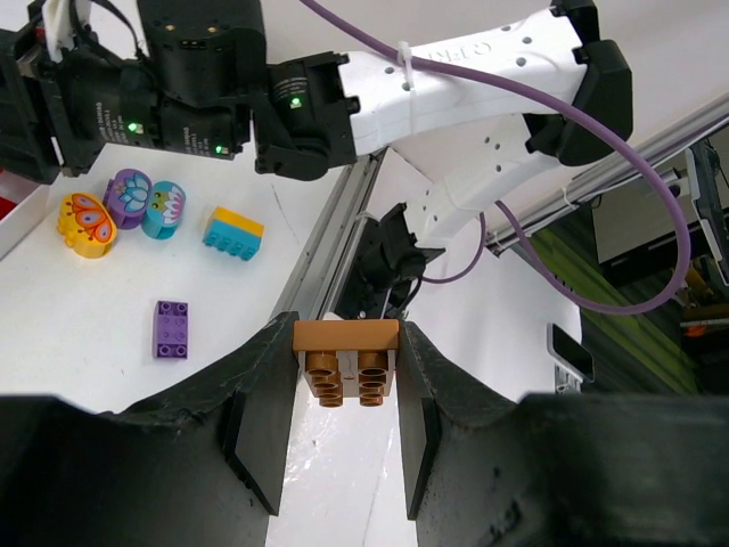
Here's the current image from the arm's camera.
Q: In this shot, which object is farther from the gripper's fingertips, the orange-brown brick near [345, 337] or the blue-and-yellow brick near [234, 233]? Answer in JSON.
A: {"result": "blue-and-yellow brick"}
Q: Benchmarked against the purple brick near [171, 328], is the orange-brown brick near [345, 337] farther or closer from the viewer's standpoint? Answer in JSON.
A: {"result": "closer"}
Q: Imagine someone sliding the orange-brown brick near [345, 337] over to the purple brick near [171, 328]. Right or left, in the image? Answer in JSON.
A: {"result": "left"}
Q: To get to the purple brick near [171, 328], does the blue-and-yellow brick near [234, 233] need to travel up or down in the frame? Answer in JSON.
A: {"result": "down"}
